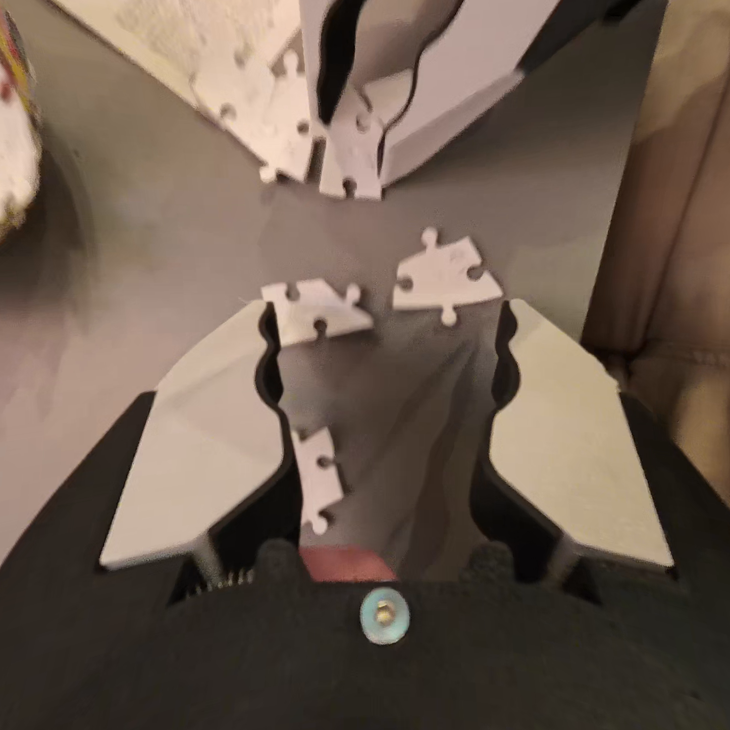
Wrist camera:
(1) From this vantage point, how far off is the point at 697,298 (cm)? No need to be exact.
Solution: Roughly 17 cm.
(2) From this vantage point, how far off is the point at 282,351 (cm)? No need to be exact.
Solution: Roughly 16 cm.
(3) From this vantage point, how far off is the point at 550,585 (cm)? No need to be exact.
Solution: Roughly 7 cm.
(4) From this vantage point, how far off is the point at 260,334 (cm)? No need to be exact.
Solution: Roughly 11 cm.
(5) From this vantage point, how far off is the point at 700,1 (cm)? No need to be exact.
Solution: Roughly 16 cm.
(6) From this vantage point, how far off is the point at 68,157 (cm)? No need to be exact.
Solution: Roughly 15 cm.
